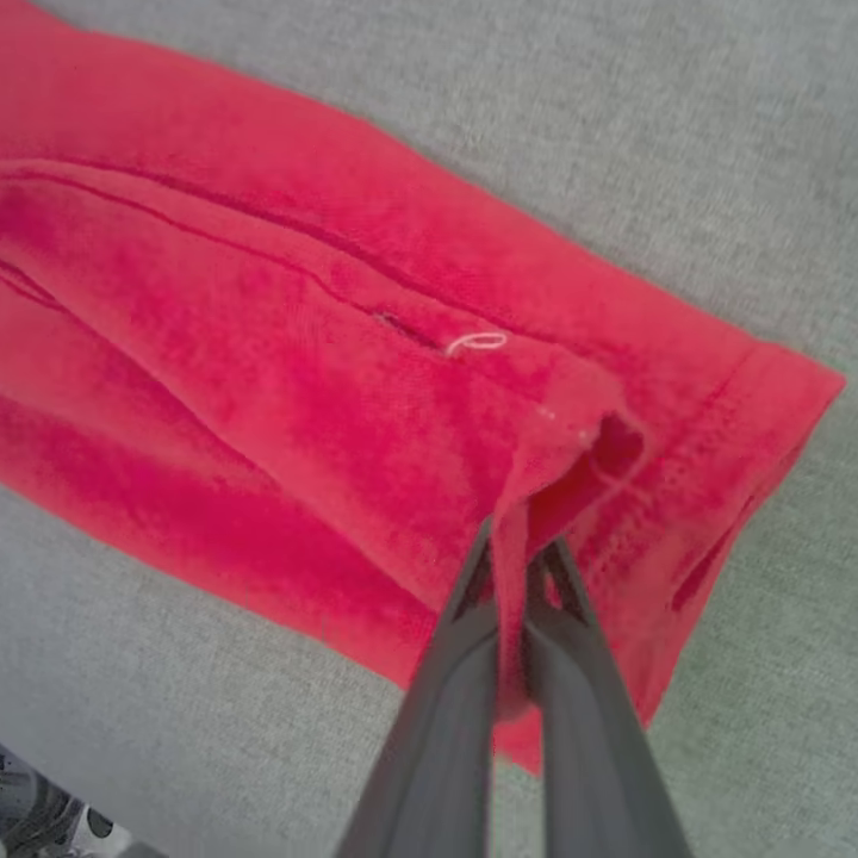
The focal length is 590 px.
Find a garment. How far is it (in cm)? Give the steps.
Pixel: (260, 347)
Opposite edges: (113, 544), (343, 115)
Span in the image = √((343 - 113)² + (544 - 115)²) = 487 px
Physical span ≈ 13.0 cm
Depth = focal length · physical span / span in the image = 590 · 13.0 / 487 = 15.7 cm
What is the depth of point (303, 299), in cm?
14.2
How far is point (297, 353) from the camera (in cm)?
14.3
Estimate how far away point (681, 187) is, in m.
0.137
